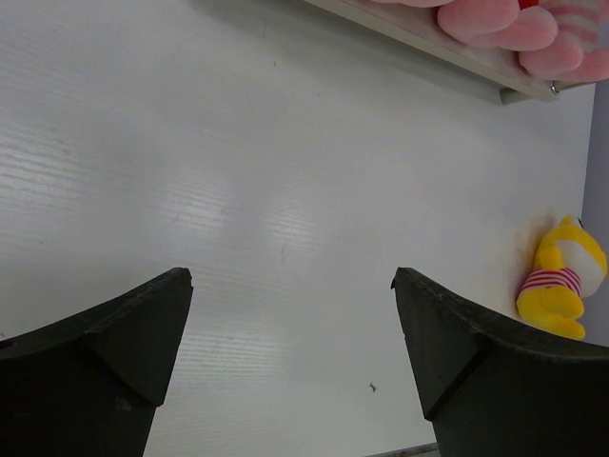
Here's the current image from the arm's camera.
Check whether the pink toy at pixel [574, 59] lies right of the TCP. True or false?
true

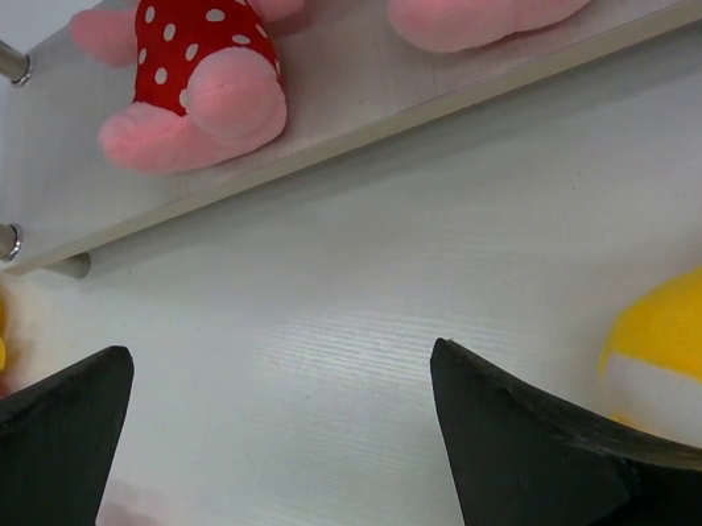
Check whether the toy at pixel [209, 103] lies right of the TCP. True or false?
false

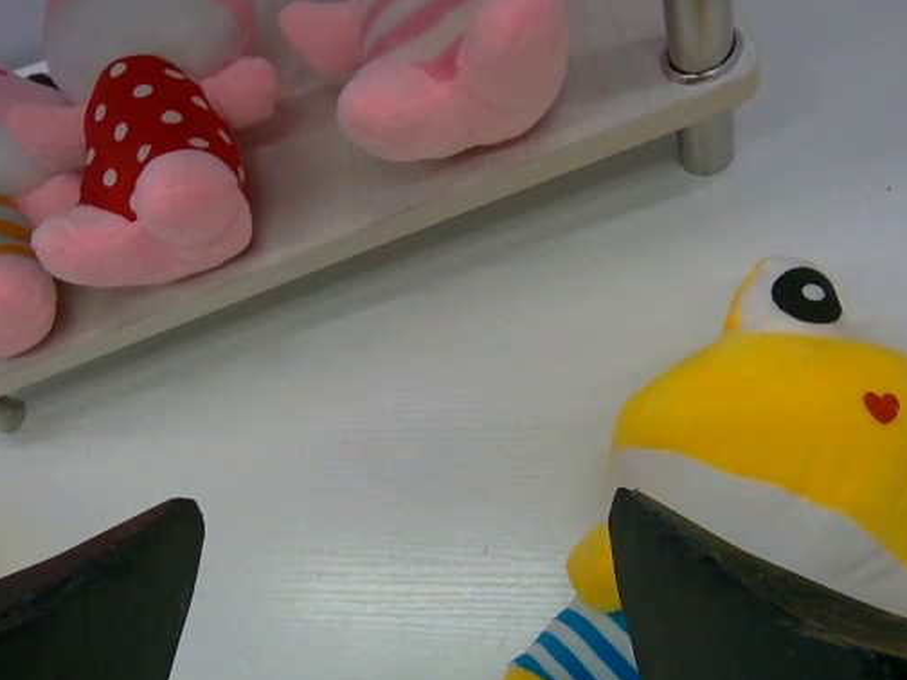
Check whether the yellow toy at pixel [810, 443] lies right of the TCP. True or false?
true

